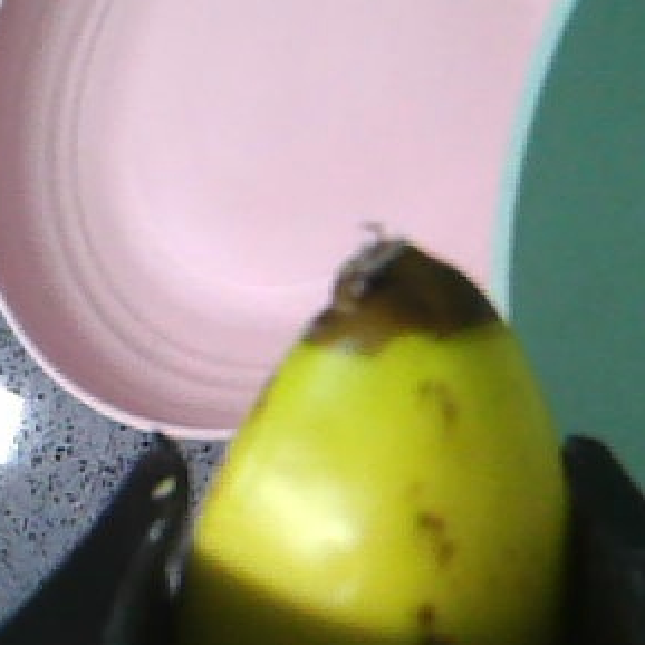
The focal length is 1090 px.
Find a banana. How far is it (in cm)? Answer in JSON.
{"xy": [376, 568], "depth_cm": 8.2}
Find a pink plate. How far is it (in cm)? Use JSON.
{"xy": [271, 14], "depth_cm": 30.4}
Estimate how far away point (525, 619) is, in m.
0.083
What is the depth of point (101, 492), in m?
0.296
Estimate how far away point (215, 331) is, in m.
0.284
